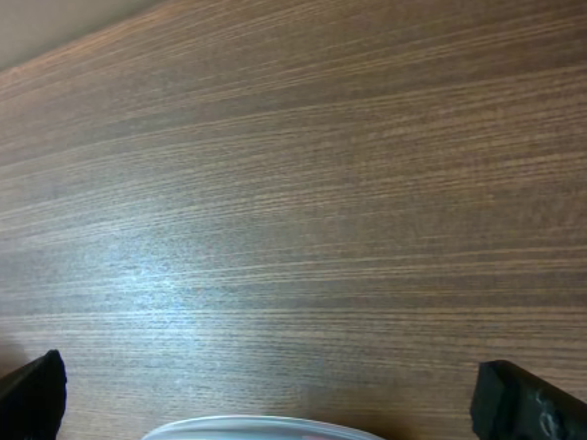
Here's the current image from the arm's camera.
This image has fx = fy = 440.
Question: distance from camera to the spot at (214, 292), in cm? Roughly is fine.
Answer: 28 centimetres

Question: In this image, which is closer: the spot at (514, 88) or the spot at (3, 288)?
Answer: the spot at (514, 88)

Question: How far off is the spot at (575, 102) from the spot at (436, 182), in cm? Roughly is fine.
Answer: 8 centimetres

